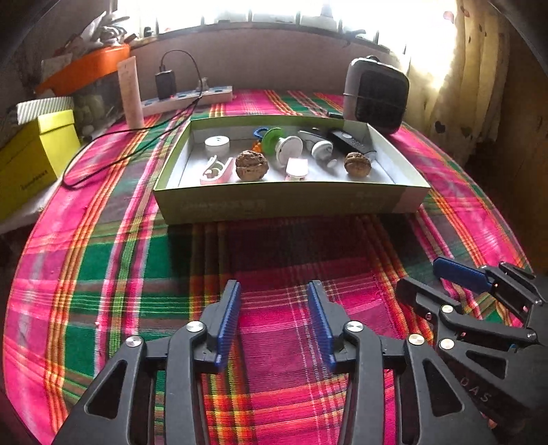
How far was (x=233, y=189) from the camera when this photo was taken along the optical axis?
0.446ft

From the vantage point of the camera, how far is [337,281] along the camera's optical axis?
0.135 m

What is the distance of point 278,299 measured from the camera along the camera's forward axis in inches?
4.93

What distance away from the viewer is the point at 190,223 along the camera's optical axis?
156 mm

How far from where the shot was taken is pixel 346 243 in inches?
6.12

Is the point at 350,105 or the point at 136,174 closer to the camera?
the point at 136,174

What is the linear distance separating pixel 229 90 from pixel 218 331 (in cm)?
45.6

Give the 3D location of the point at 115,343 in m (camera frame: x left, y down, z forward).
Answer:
(0.102, 0.071, 0.093)

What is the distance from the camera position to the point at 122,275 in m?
0.125

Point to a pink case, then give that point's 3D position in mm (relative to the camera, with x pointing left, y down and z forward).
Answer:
[296,167], at (-19, -54, 170)

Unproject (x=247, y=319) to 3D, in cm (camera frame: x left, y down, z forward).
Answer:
(1.6, 5.1, 11.6)

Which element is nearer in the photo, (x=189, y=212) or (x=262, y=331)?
(x=262, y=331)

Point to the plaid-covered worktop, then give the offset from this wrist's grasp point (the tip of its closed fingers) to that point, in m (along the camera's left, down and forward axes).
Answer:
[281,246], offset (-0.005, -0.025, 0.020)

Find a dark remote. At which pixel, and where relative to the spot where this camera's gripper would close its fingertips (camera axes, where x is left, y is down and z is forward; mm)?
[349,141], offset (-91, -144, 95)

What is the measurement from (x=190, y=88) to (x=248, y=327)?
0.643 metres

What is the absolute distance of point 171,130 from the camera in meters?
0.279

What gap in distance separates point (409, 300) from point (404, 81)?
345mm

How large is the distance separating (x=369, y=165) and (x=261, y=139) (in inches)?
4.66

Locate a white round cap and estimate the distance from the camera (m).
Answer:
(216, 143), 0.206 m

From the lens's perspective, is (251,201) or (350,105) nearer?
(251,201)

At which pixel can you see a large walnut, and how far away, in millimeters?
(252, 166), 174 millimeters

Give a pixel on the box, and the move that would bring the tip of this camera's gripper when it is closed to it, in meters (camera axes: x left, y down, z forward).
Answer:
(291, 202), offset (-0.013, -0.057, 0.022)

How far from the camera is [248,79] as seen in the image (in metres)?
0.494
